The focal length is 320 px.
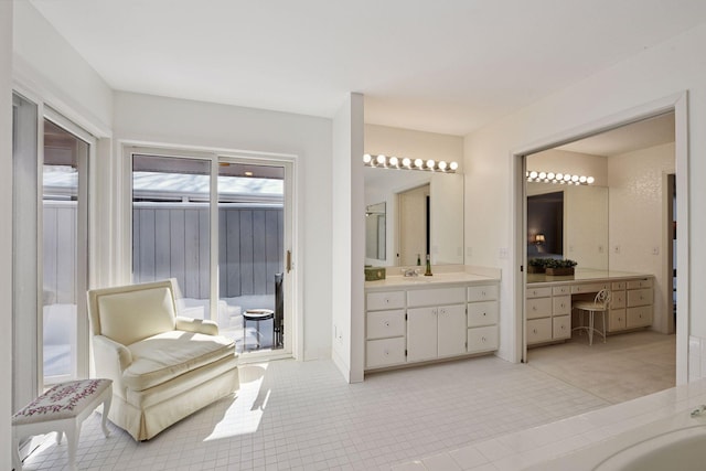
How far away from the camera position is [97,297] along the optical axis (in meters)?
2.25

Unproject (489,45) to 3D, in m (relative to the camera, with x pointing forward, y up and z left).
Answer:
(2.08, 1.25, -0.90)

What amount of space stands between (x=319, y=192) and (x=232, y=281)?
1265mm

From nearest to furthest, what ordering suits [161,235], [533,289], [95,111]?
[95,111] < [161,235] < [533,289]

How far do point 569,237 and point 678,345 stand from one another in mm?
2824

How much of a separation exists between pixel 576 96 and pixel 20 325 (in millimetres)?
4093

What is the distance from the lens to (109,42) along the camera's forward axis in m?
2.07

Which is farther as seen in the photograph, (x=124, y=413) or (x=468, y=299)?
(x=468, y=299)

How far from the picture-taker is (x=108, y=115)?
263 cm

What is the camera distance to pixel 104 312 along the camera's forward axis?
2238 mm

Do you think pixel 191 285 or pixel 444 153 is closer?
pixel 191 285

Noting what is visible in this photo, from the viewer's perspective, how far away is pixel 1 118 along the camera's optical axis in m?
0.95

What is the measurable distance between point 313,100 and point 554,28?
74.1 inches

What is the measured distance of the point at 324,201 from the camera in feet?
10.8

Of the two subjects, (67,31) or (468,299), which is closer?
(67,31)

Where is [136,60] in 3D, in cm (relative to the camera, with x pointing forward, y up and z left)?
(227, 126, 156)

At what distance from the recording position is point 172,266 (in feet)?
9.77

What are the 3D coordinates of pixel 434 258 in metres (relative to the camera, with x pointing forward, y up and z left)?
(3.67, -0.27, -0.94)

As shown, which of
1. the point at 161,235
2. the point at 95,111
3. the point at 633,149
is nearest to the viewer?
the point at 95,111

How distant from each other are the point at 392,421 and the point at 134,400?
1.62 m

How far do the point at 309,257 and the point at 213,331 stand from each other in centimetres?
111

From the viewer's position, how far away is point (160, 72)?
2432 millimetres

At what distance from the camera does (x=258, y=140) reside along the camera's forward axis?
123 inches
